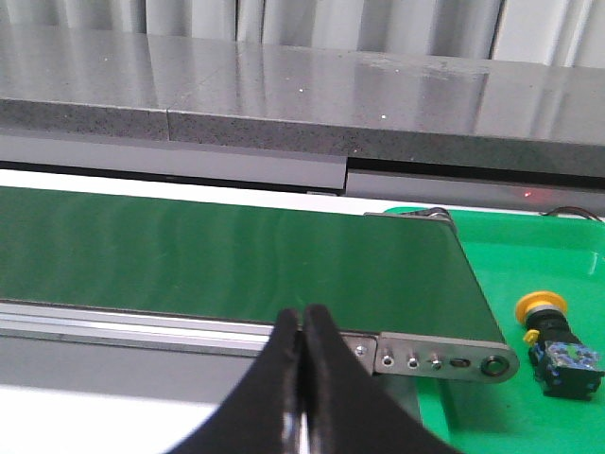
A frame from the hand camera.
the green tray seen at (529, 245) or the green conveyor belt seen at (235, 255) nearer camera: green conveyor belt
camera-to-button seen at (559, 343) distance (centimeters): 32.8
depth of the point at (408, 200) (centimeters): 59.4
